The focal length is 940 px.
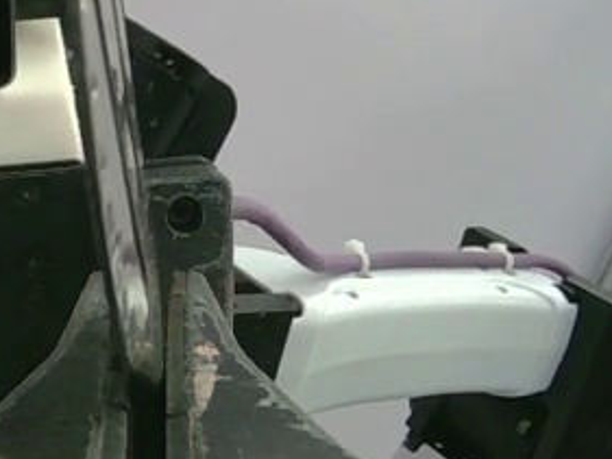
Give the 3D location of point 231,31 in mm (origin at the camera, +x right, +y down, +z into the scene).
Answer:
(-60, -156, 735)

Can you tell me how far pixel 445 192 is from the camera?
81.9 centimetres

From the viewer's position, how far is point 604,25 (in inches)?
32.39

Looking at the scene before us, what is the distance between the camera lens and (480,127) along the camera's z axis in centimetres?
81.3

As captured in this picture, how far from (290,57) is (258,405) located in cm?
67.7

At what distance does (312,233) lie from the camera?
794mm

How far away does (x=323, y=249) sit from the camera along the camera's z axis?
2.626 feet

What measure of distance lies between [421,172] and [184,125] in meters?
0.534

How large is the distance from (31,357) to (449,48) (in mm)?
641

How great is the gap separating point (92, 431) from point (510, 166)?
0.773 metres

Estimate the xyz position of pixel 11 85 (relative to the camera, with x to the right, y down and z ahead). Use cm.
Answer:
(-6.6, -3.2, 20.3)

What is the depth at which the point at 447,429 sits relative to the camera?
51.7 centimetres

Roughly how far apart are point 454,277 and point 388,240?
373mm

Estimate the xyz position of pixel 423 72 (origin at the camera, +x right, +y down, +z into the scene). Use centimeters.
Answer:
(9.3, -12.9, 78.7)

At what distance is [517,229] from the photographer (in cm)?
84.8

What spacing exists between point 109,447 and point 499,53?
75.9 centimetres

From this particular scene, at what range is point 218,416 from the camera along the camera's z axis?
3.50 inches

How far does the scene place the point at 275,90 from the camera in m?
0.756
